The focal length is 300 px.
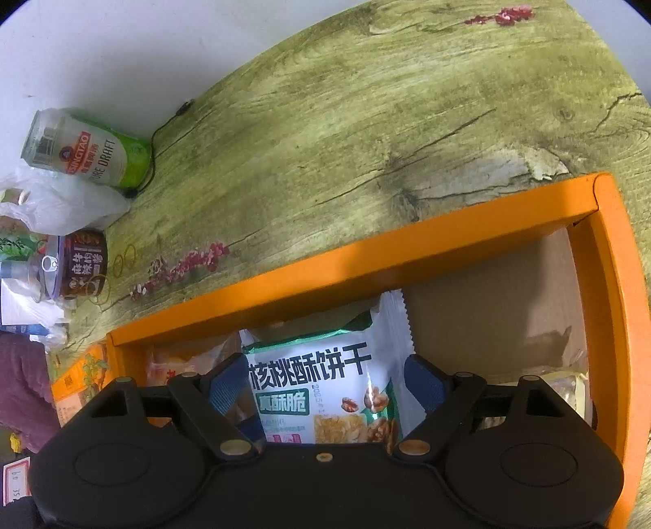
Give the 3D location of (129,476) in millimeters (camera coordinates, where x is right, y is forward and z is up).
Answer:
(-38, 40, -37)

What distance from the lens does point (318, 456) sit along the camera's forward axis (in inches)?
2.13

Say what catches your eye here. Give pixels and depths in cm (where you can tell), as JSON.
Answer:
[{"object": "plastic bag", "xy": [61, 203]}, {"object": "beer can", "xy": [89, 150], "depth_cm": 22.1}, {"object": "orange box", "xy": [366, 260], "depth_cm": 13.2}, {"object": "brown jar", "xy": [81, 265], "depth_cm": 30.4}]

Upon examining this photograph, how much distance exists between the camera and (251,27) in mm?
201

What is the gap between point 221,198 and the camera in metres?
0.242

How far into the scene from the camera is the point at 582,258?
0.380 feet

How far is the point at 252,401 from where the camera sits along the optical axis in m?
0.185

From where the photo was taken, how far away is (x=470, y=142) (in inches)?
6.20

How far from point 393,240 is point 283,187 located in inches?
4.66

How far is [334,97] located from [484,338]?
0.195 meters

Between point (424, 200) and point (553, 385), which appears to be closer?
point (553, 385)

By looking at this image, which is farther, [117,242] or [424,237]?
[117,242]

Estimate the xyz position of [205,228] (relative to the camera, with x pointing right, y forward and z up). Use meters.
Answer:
(-0.106, 0.249, 0.049)

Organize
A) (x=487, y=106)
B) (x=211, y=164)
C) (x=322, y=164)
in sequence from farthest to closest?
(x=211, y=164)
(x=322, y=164)
(x=487, y=106)

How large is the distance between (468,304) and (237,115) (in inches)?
9.74

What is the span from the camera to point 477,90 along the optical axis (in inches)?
6.03

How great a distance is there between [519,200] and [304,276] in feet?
0.339

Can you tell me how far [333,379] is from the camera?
156 millimetres
